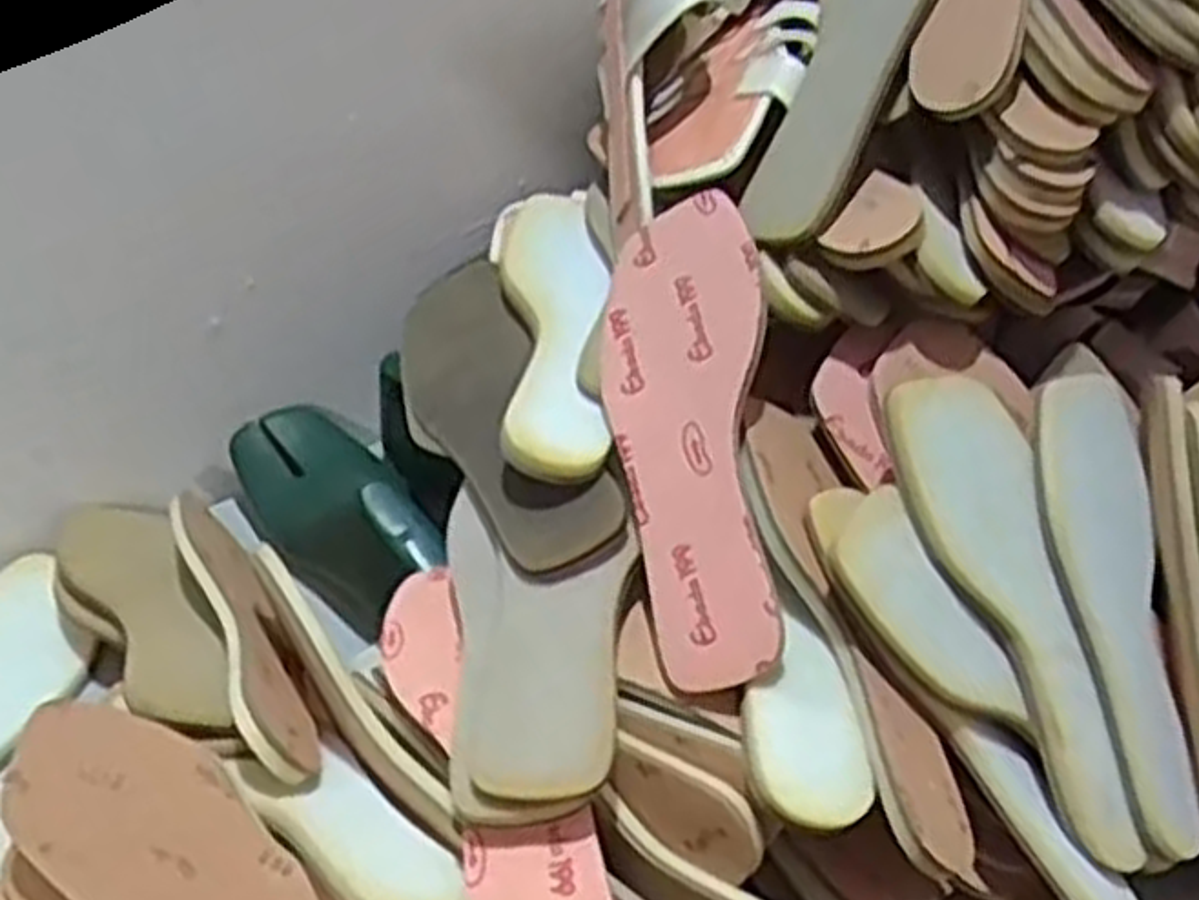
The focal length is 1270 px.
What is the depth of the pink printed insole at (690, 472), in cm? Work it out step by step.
Edges: (678, 203), (703, 695)
Physical size ≈ 22.9 cm
Size in pixels = √((703 - 678)² + (695 - 203)²) = 493 px
Depth = focal length × physical size / size in pixels = 1270 × 22.9 / 493 = 59.0 cm
